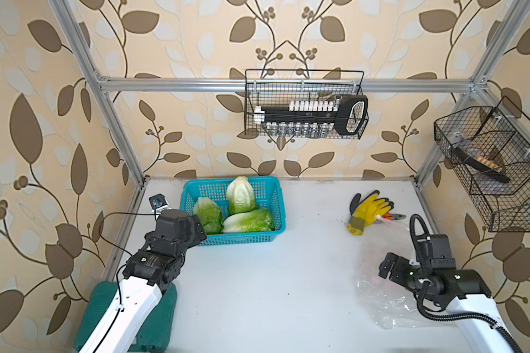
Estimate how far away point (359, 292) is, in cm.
88.6
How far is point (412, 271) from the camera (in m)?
0.676
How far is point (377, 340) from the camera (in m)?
0.839
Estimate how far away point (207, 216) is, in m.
0.974
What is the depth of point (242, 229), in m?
0.968
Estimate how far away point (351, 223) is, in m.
1.054
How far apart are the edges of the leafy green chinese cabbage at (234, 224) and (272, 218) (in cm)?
12.9
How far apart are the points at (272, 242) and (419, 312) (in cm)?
58.8
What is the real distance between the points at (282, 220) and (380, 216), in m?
0.375
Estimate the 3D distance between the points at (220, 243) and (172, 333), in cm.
35.9
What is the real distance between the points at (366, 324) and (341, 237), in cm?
31.8
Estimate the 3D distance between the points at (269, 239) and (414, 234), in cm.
48.9
